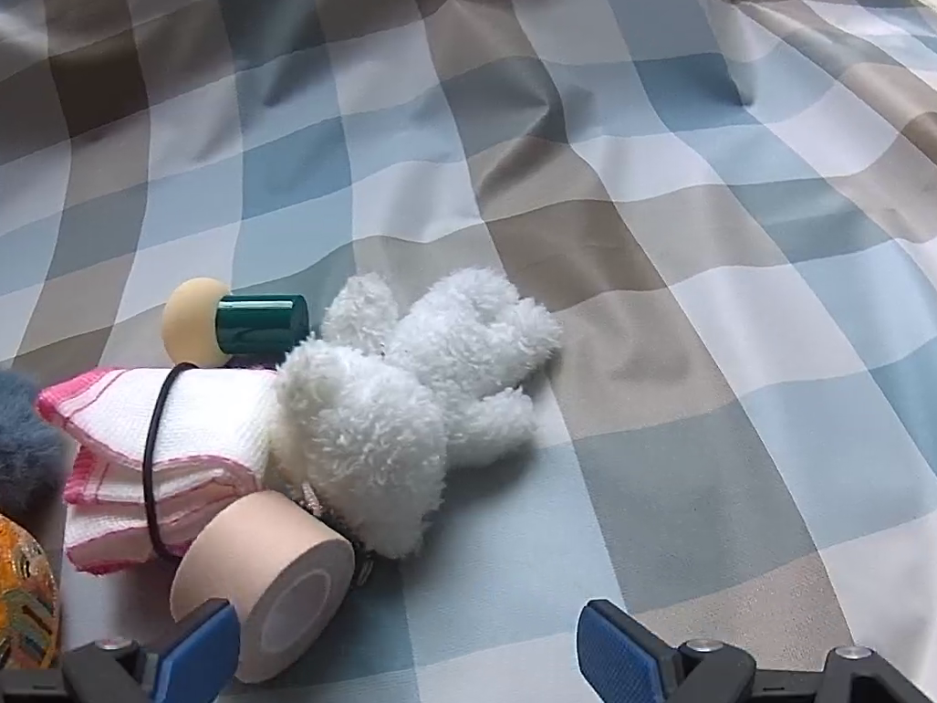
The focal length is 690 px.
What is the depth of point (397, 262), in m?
0.287
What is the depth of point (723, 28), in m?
0.353
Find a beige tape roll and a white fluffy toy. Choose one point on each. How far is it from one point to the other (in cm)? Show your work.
Beige tape roll: at (285, 570), depth ≈ 16.3 cm
White fluffy toy: at (386, 401), depth ≈ 18.6 cm
Gap in the image plane ≈ 4.9 cm
Depth gap = 18.6 − 16.3 = 2.3 cm
Distance = √(gap in the image plane² + depth gap²) = √(4.9² + 2.3²) = 5.4 cm
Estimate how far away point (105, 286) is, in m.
0.332
